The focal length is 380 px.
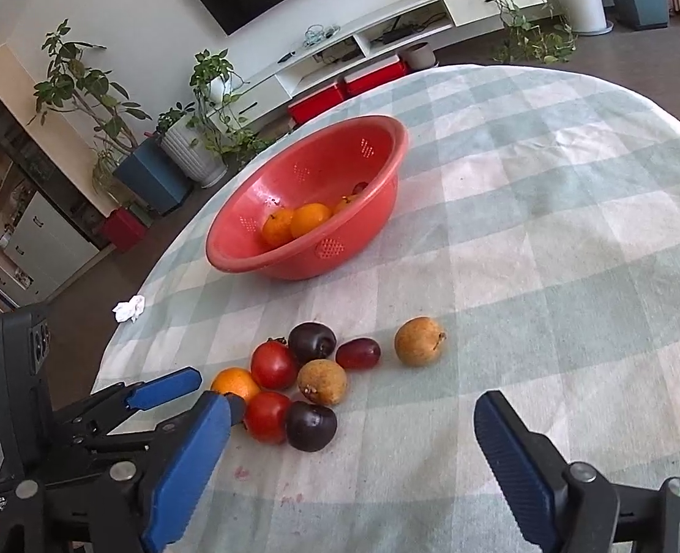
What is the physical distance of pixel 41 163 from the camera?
2.335 metres

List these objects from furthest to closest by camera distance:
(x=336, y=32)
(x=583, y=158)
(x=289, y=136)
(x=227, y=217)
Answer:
(x=336, y=32) > (x=289, y=136) > (x=227, y=217) > (x=583, y=158)

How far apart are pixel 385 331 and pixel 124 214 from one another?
2836 millimetres

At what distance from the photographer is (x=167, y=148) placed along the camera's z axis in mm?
2119

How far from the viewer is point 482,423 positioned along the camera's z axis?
0.344 ft

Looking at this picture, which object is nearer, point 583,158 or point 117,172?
point 583,158

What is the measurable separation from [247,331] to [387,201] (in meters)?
0.154

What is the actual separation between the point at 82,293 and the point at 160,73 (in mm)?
2003

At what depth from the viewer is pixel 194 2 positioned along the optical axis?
172.2cm

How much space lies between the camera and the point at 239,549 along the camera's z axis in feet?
0.557

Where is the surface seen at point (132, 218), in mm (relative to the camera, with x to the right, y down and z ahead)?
(-1587, -460, 2533)

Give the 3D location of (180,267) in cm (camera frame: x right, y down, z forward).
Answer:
(-21.0, -1.3, 46.3)

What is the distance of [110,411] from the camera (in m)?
0.213

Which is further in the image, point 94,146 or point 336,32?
point 94,146

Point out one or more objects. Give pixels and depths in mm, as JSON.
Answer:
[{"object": "red grape", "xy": [358, 353], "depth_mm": 210}]

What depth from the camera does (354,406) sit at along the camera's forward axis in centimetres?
20.3

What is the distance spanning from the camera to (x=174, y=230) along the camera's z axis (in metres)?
2.241

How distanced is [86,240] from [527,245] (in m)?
3.729
